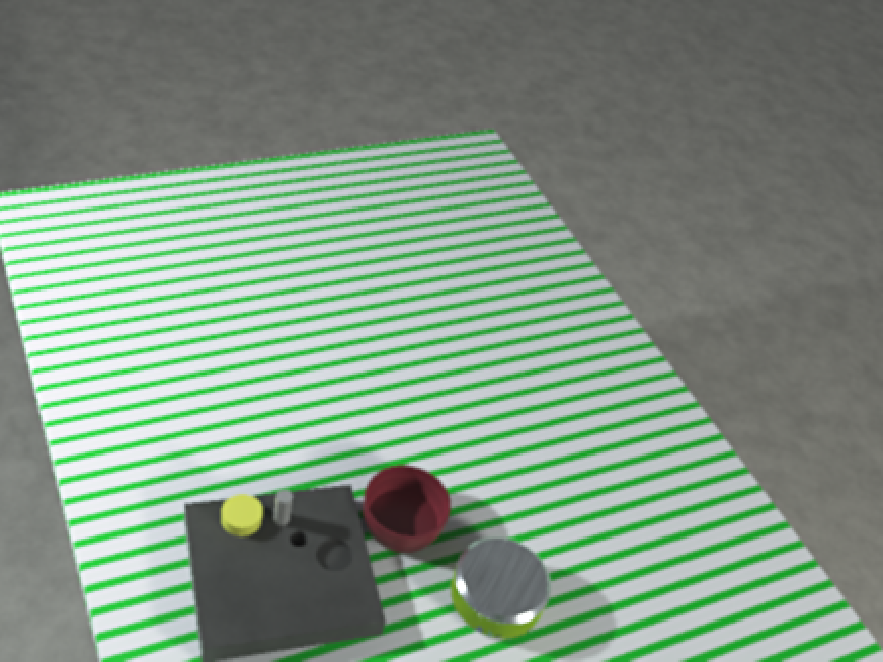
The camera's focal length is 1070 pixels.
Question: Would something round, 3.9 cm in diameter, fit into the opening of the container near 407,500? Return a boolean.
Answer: true

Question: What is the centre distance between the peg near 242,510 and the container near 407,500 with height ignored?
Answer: 15.0 cm

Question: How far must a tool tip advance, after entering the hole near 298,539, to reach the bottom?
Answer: 1.8 cm

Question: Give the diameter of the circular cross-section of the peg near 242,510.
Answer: 3.5 cm

